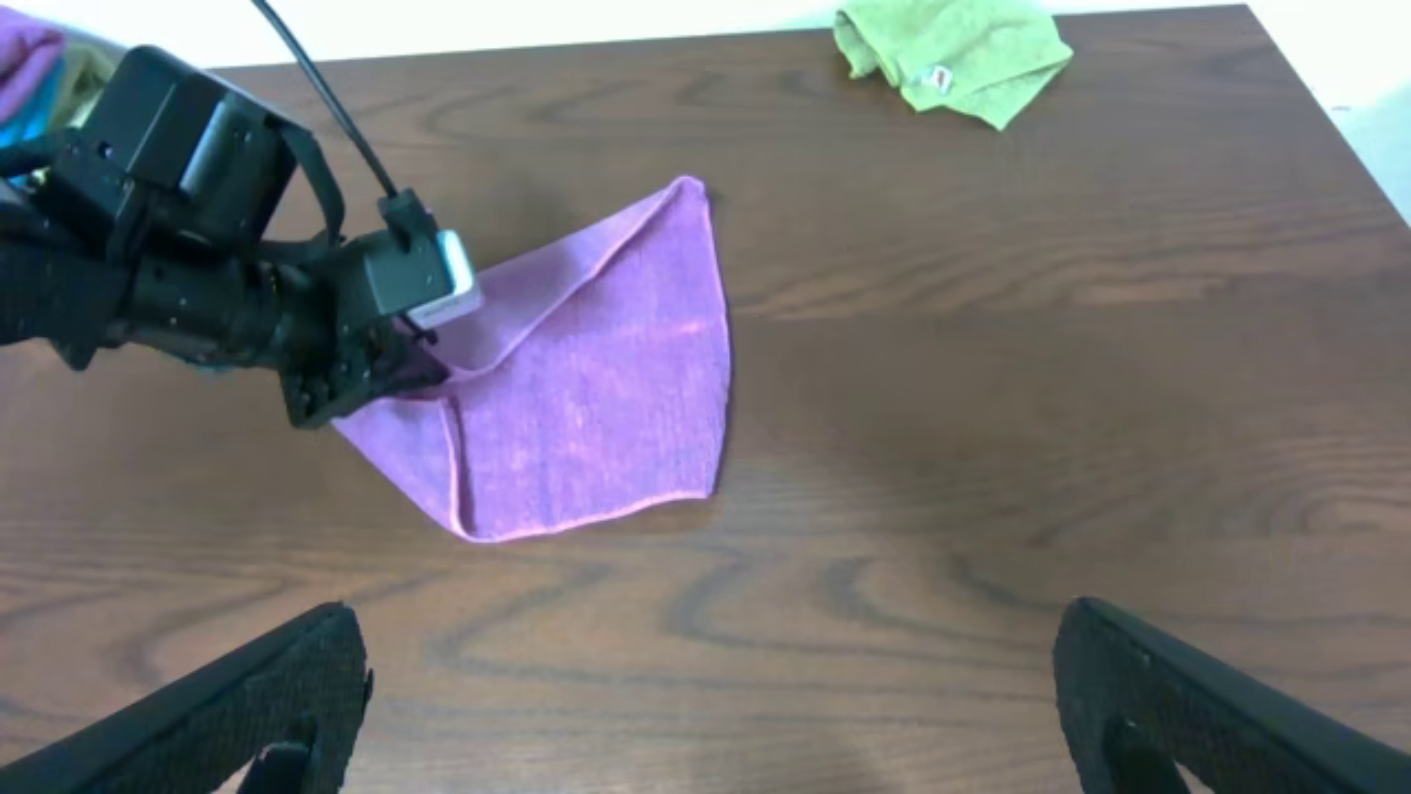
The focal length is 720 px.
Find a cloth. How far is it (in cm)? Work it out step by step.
Location: (565, 433)
Edges: (394, 480), (726, 321)
Apparent size = sqrt((726 - 394)^2 + (480 - 321)^2) = 368 px
Actual size ≈ 25.4 cm
Depth = focal length * actual size / apparent size = 720 * 25.4 / 368 = 49.7 cm
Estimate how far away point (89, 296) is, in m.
0.281
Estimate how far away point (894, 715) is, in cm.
39.4
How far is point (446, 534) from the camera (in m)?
0.457
